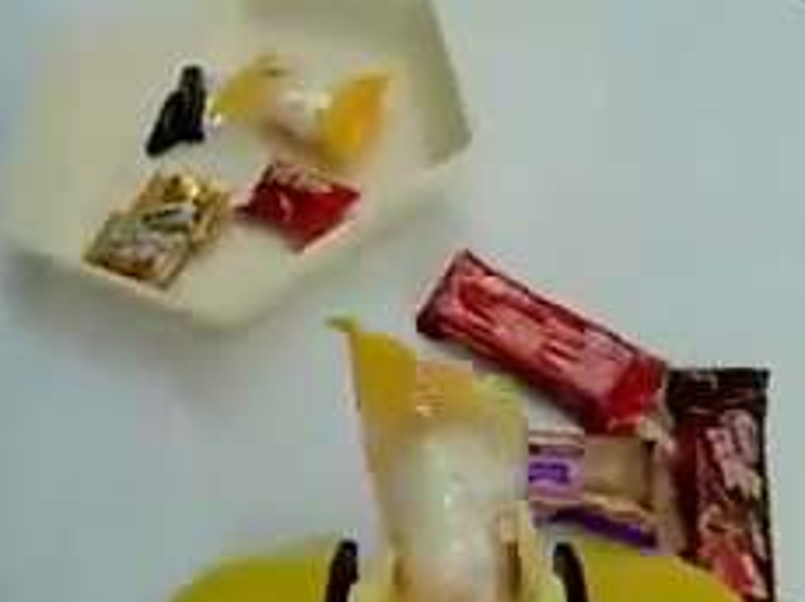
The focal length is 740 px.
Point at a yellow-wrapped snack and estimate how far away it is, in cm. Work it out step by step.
Position in the image: (446, 432)
Opposite edges: (380, 505), (518, 483)
Apparent size = √((518 - 380)² + (505 - 483)²) = 140 px
Physical size ≈ 2.5 cm
Distance = focal length · physical size / apparent size = 740 · 2.5 / 140 = 13.2 cm
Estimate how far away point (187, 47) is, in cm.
36.2
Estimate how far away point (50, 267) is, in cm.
28.4
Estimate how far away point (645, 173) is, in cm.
31.1
